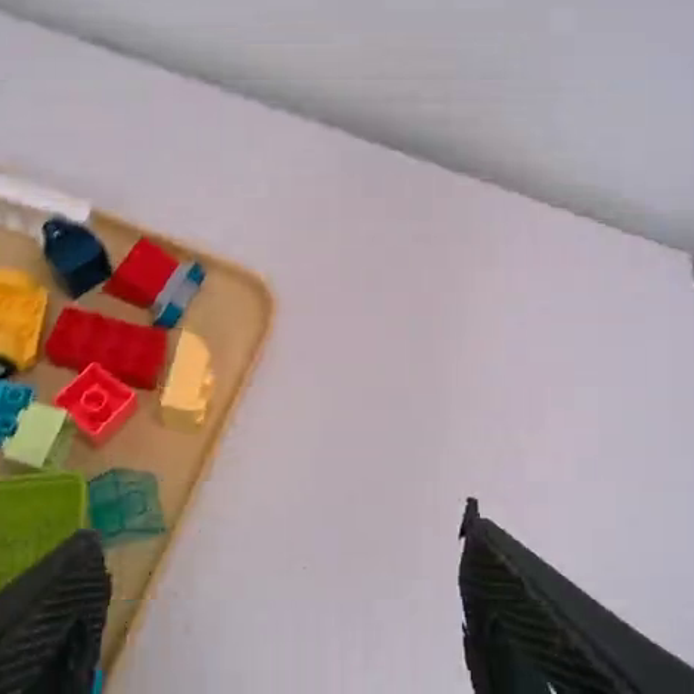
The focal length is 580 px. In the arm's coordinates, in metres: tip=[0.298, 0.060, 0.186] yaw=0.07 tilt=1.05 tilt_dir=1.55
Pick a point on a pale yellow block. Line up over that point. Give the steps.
Pale yellow block: at (186, 381)
Spot straight below the gripper: (214, 665)
Error right in the picture ≈ -0.025 m
Error up in the picture ≈ 0.134 m
Picture right, in the arm's axes = (cos(yaw), sin(yaw)) = (cos(0.07), sin(0.07)) = (0.998, 0.070)
Picture up, in the arm's axes = (-sin(yaw), cos(yaw)) = (-0.070, 0.998)
Move = error right · picture right + error up · picture up = -0.025 · (0.998, 0.070) + 0.134 · (-0.070, 0.998) = (-0.034, 0.132) m
Goal = tip + move = (0.298, 0.060) + (-0.034, 0.132) = (0.264, 0.192) m
Distance to move = √((-0.034)² + 0.132²) = 0.136 m
Already lined up (within 0.02 m)? 0.136 ≥ 0.02, so no
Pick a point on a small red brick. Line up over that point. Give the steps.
Small red brick: at (98, 403)
Spot straight below the gripper: (214, 665)
Error right in the picture ≈ -0.072 m
Error up in the picture ≈ 0.125 m
Picture right, in the arm's axes = (cos(yaw), sin(yaw)) = (cos(0.07), sin(0.07)) = (0.998, 0.070)
Picture up, in the arm's axes = (-sin(yaw), cos(yaw)) = (-0.070, 0.998)
Move = error right · picture right + error up · picture up = -0.072 · (0.998, 0.070) + 0.125 · (-0.070, 0.998) = (-0.081, 0.120) m
Goal = tip + move = (0.298, 0.060) + (-0.081, 0.120) = (0.217, 0.180) m
Distance to move = √((-0.081)² + 0.120²) = 0.145 m
Already lined up (within 0.02 m)? 0.145 ≥ 0.02, so no
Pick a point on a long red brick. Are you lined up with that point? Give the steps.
Long red brick: at (108, 347)
Spot straight below the gripper: (214, 665)
Error right in the picture ≈ -0.071 m
Error up in the picture ≈ 0.157 m
Picture right, in the arm's axes = (cos(yaw), sin(yaw)) = (cos(0.07), sin(0.07)) = (0.998, 0.070)
Picture up, in the arm's axes = (-sin(yaw), cos(yaw)) = (-0.070, 0.998)
Move = error right · picture right + error up · picture up = -0.071 · (0.998, 0.070) + 0.157 · (-0.070, 0.998) = (-0.082, 0.152) m
Goal = tip + move = (0.298, 0.060) + (-0.082, 0.152) = (0.216, 0.212) m
Distance to move = √((-0.082)² + 0.152²) = 0.173 m
Lined up (within 0.02 m)? 0.173 ≥ 0.02, so no
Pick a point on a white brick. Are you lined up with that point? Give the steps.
White brick: at (14, 200)
Spot straight below the gripper: (214, 665)
Error right in the picture ≈ -0.141 m
Error up in the picture ≈ 0.247 m
Picture right, in the arm's axes = (cos(yaw), sin(yaw)) = (cos(0.07), sin(0.07)) = (0.998, 0.070)
Picture up, in the arm's axes = (-sin(yaw), cos(yaw)) = (-0.070, 0.998)
Move = error right · picture right + error up · picture up = -0.141 · (0.998, 0.070) + 0.247 · (-0.070, 0.998) = (-0.158, 0.237) m
Goal = tip + move = (0.298, 0.060) + (-0.158, 0.237) = (0.140, 0.297) m
Distance to move = √((-0.158)² + 0.237²) = 0.285 m
Lined up (within 0.02 m)? 0.285 ≥ 0.02, so no
